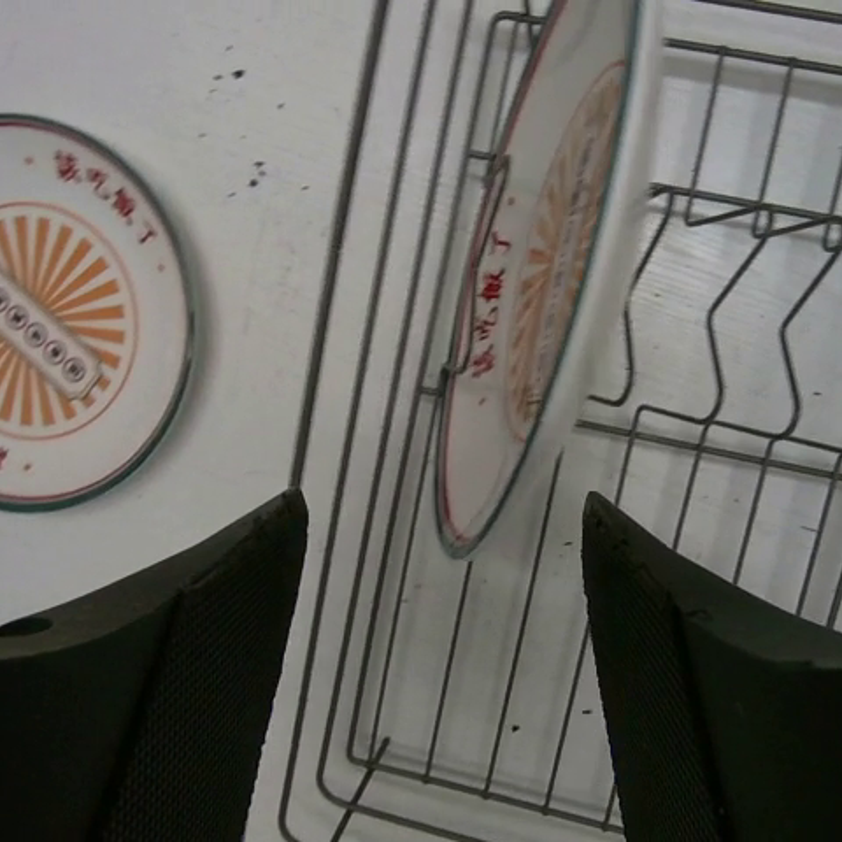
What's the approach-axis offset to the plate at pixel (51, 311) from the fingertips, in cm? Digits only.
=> 19.4
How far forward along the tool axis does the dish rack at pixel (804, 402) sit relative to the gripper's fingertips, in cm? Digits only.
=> 13.5
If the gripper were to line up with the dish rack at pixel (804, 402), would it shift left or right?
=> right
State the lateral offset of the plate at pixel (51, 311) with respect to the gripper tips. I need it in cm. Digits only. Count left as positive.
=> 21.7
